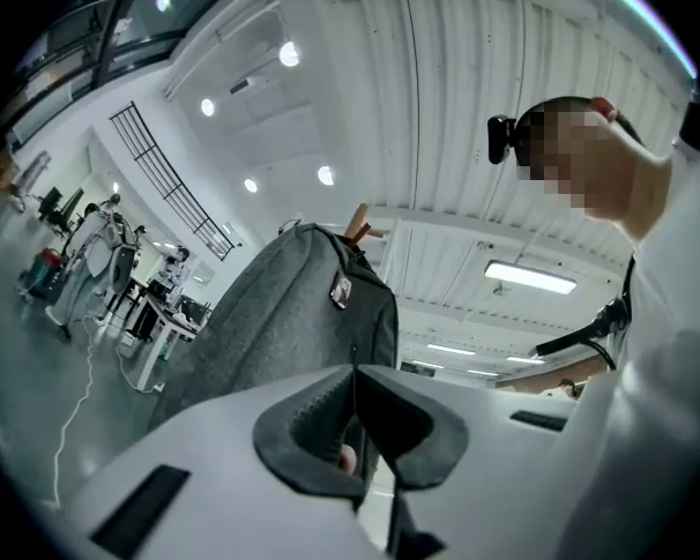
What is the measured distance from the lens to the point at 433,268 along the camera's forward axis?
2.16 metres

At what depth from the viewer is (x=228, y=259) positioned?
166.00 inches

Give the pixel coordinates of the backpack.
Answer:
[287, 315]

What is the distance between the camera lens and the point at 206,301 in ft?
11.86

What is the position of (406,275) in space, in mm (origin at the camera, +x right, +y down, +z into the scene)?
(825, -71, 2497)

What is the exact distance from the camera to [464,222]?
4.631ft

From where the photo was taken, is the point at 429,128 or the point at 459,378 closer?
the point at 429,128

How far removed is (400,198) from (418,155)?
44.7cm

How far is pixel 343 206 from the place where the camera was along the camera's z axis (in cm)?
190.7

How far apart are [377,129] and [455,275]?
1922 mm

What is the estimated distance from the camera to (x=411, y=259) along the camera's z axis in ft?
7.14

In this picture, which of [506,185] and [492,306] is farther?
[492,306]

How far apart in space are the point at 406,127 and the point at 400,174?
1.337ft

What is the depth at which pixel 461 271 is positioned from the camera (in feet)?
6.66

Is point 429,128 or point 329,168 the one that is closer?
point 429,128

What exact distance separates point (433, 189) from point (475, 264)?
1099 millimetres

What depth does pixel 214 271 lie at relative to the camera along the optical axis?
13.004 feet

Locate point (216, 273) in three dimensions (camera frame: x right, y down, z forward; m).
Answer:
(-3.509, -0.199, 3.975)
